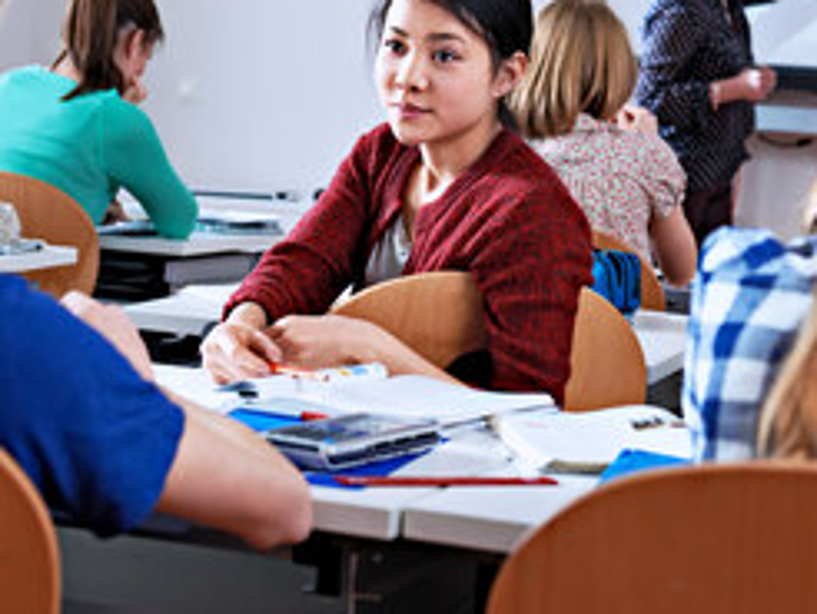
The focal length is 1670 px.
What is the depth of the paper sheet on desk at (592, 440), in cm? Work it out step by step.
Opposite edges: (503, 445), (690, 436)
True span across the view: about 20.2 cm
Span in the image = sqrt((690 - 503)^2 + (445 - 436)^2) = 187 px
Distance = focal length * true span / span in the image = 1670 * 20.2 / 187 = 180.4 cm
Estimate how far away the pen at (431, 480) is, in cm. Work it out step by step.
Opposite edges: (333, 481), (558, 481)
True span across the view: about 21.1 cm
Span in the image = 558 - 333 = 225 px
Distance = focal length * true span / span in the image = 1670 * 21.1 / 225 = 156.6 cm
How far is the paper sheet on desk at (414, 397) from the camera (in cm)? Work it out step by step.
Opposite edges: (263, 393), (554, 406)
True span across the view: about 34.5 cm
Span in the image = sqrt((554 - 263)^2 + (406 - 393)^2) = 291 px
Distance = focal length * true span / span in the image = 1670 * 34.5 / 291 = 198.0 cm
